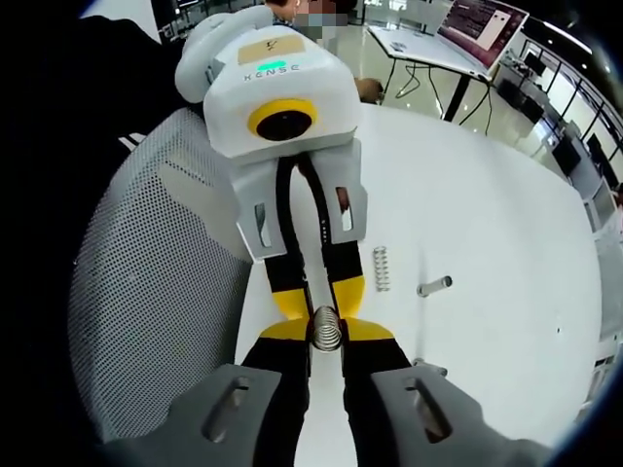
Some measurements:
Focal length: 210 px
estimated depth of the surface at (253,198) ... 0.116 meters
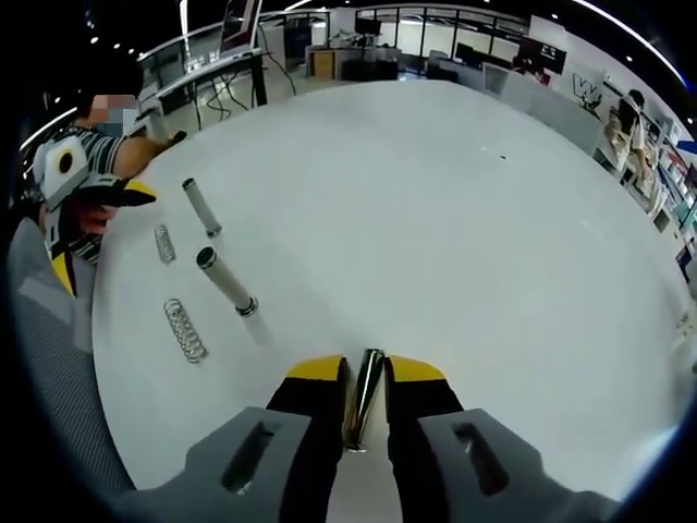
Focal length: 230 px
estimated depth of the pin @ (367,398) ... 0.105 meters
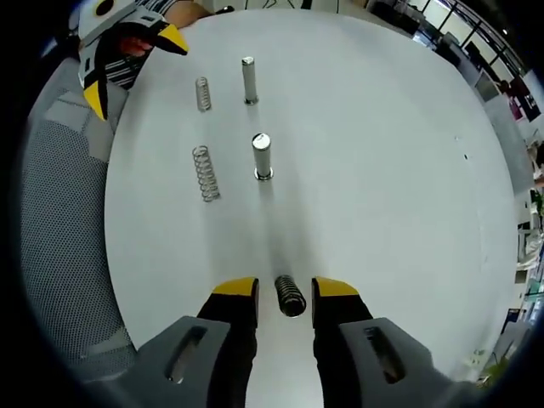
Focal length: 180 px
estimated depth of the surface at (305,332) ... 0.132 meters
